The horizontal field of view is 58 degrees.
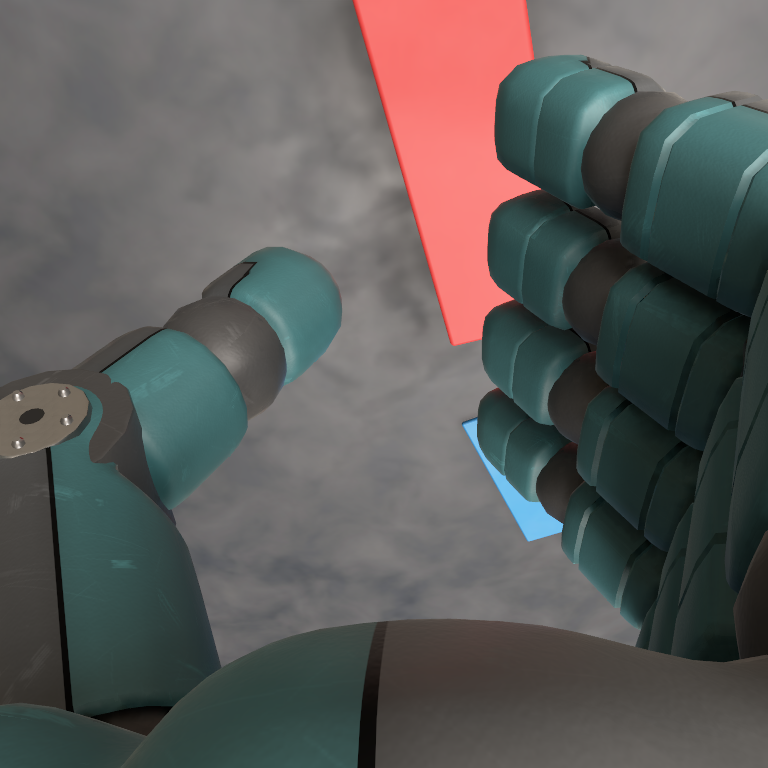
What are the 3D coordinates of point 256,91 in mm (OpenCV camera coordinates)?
(-51, -117, 278)

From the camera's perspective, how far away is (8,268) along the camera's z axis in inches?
12.93

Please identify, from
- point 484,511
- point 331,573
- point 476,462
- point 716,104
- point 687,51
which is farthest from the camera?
point 331,573

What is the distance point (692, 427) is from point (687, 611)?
0.147ft

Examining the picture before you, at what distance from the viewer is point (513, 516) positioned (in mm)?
446

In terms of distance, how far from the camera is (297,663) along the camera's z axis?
0.123 ft

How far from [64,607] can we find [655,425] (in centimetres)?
10.6

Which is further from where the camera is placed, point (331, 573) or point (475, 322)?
point (331, 573)

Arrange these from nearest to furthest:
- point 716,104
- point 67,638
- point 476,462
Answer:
point 67,638 → point 716,104 → point 476,462

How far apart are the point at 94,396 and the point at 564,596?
0.455 m

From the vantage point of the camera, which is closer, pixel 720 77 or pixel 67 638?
pixel 67 638

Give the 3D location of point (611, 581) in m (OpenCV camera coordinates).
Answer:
(0.052, 0.045, 0.158)

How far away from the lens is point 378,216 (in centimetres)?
31.4

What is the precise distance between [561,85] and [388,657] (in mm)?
117

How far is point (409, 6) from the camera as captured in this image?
0.749 feet

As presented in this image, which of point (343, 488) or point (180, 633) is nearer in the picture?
point (180, 633)

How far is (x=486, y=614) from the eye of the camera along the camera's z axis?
523mm

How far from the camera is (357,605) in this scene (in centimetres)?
51.3

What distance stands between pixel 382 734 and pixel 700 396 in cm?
10.1

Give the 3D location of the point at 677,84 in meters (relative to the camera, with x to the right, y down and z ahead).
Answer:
(0.118, -0.120, 0.279)

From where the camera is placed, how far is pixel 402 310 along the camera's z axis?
0.347m

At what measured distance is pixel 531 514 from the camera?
1.457ft

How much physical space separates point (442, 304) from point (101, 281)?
0.541 ft
